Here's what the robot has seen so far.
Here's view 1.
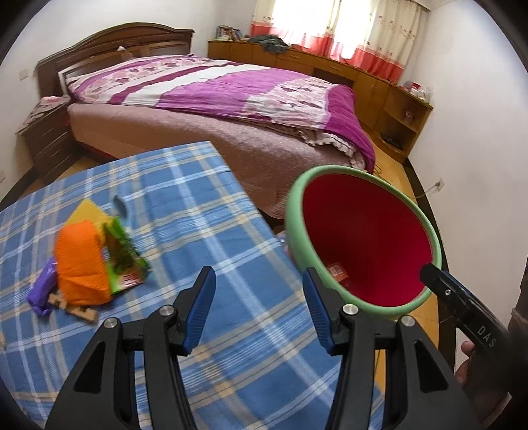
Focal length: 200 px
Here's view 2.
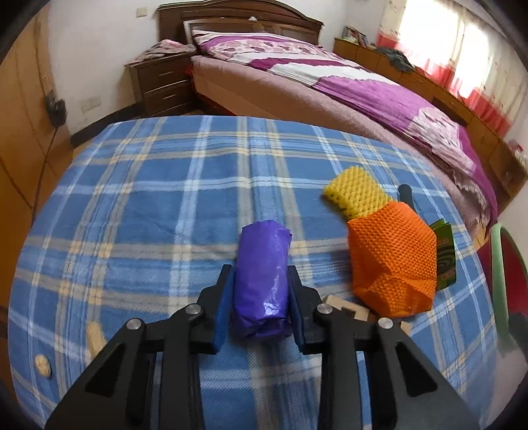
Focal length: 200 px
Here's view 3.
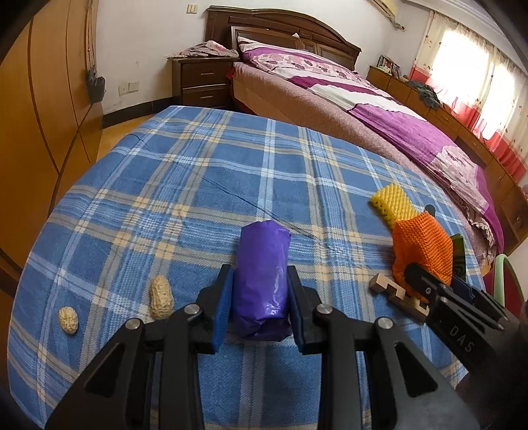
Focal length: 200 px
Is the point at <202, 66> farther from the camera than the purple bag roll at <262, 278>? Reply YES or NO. YES.
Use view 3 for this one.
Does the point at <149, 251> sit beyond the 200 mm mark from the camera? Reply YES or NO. NO.
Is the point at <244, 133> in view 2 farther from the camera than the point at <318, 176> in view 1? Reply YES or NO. NO.
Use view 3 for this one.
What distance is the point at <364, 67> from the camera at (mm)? 2212 mm.
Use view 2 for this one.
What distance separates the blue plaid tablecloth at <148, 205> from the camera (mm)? 153 mm.
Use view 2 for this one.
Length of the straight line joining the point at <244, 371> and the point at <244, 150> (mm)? 199 mm.
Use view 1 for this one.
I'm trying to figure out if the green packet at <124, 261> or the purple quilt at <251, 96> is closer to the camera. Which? The green packet.
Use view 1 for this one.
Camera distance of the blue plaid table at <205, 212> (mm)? 246 mm.
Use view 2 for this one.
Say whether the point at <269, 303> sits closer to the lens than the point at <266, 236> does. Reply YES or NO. YES.
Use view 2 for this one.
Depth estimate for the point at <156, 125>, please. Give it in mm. 232 mm.
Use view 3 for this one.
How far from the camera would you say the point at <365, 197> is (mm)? 212 mm.
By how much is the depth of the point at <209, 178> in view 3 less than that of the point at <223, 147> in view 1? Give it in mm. 467 mm.
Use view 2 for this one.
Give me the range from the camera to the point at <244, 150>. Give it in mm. 210 mm.
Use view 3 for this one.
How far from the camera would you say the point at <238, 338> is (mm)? 104 mm.
